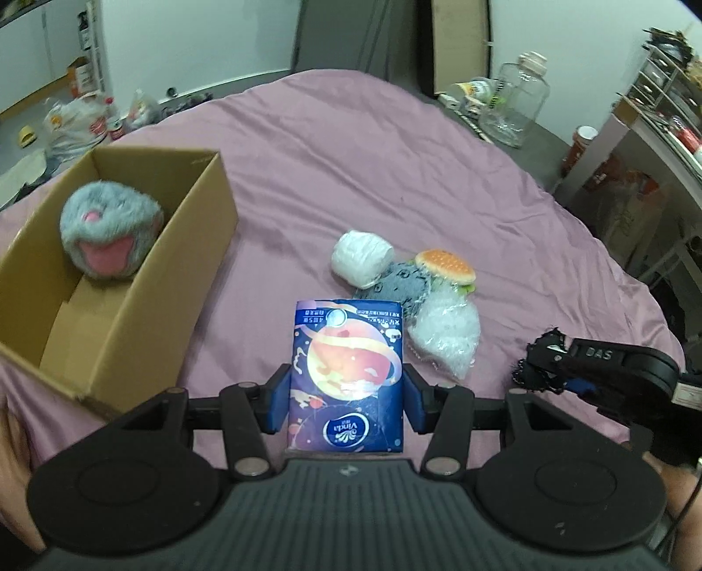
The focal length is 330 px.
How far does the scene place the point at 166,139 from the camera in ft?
1.172

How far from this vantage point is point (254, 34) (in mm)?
1072

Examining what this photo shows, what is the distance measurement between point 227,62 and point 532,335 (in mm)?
1522

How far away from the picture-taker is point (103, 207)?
208 mm

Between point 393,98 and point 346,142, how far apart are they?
191mm

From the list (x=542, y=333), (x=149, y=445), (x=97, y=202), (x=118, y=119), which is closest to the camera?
(x=149, y=445)

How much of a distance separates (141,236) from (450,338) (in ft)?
0.856

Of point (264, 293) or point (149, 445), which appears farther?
point (264, 293)

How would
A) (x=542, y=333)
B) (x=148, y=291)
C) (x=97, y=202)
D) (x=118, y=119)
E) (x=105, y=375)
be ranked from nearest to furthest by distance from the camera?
1. (x=105, y=375)
2. (x=148, y=291)
3. (x=97, y=202)
4. (x=542, y=333)
5. (x=118, y=119)

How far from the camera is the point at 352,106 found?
1.508 ft

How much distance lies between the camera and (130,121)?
0.908m

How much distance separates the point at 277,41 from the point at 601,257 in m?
1.561

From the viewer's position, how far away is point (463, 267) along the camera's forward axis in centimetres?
27.7

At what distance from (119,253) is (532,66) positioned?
2.370 feet

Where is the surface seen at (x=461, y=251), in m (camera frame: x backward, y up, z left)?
(-0.331, 0.044, -0.121)

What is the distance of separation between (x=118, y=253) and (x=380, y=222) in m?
0.248

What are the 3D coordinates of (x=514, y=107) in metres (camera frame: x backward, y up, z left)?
(-0.528, 0.380, -0.344)

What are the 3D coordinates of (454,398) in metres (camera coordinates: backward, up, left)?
(-0.093, -0.032, -0.033)

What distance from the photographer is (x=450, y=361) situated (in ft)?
0.778

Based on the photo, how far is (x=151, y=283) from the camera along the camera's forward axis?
15.9cm

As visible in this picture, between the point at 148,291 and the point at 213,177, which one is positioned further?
the point at 213,177

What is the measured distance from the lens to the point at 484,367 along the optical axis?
257 millimetres

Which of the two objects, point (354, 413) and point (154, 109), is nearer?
point (354, 413)
